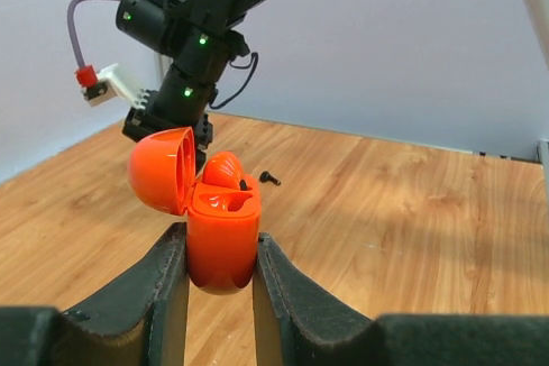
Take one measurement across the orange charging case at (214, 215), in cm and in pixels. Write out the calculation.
Real size: about 4.8 cm
Edges: (160, 132), (252, 274)
Size in the image = sqrt((252 - 160)^2 + (274 - 132)^2) = 169 px
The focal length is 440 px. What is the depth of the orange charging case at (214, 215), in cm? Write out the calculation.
Distance from the camera = focal length * real size / size in the image = 440 * 4.8 / 169 = 12.5 cm
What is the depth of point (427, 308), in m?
0.407
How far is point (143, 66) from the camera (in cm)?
94.6
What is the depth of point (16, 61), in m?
0.679
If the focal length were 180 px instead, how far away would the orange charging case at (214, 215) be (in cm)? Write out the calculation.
Distance from the camera = focal length * real size / size in the image = 180 * 4.8 / 169 = 5.1 cm
